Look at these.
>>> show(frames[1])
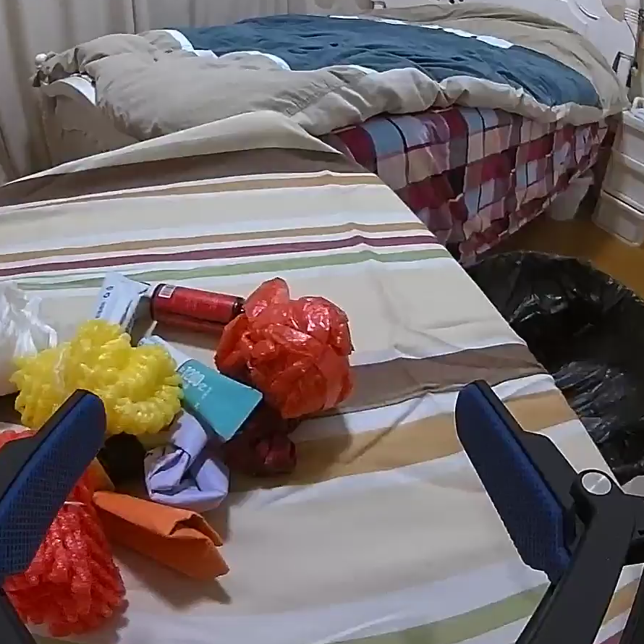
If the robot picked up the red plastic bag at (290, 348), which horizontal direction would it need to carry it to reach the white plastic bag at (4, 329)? left
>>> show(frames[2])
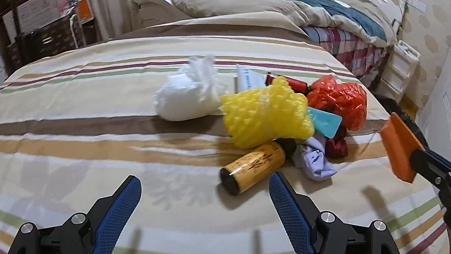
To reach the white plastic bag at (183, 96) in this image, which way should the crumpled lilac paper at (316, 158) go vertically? up
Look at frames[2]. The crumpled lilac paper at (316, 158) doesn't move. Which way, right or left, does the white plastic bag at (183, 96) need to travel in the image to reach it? right
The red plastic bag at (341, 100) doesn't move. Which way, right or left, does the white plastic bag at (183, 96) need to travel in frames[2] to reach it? right
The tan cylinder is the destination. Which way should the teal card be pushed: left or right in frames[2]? left
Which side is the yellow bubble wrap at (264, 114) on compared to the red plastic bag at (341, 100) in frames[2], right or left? left
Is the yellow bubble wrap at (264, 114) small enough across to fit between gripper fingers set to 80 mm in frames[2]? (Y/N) Y.
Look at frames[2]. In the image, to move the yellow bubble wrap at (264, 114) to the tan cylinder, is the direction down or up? down
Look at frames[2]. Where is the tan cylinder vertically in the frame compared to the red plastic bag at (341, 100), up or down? down
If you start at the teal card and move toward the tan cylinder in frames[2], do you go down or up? down
